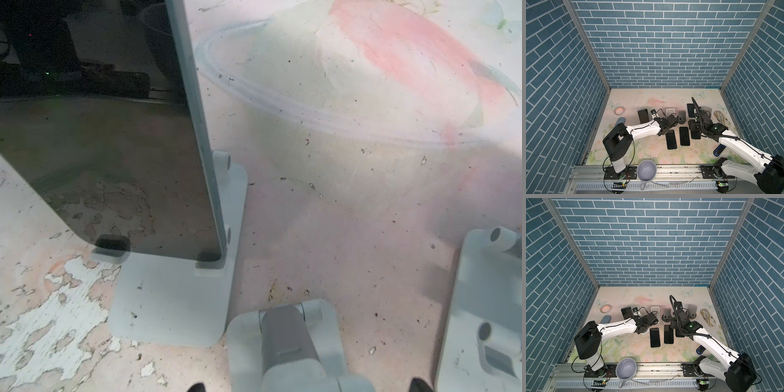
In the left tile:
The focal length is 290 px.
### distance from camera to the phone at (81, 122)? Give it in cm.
roughly 9.6cm

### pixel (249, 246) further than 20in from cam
no

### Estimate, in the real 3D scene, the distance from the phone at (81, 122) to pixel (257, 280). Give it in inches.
roughly 4.9in

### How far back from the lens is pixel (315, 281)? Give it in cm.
roughly 18.3cm

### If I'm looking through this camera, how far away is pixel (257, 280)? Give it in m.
roughly 0.186m

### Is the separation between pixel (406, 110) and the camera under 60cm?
yes

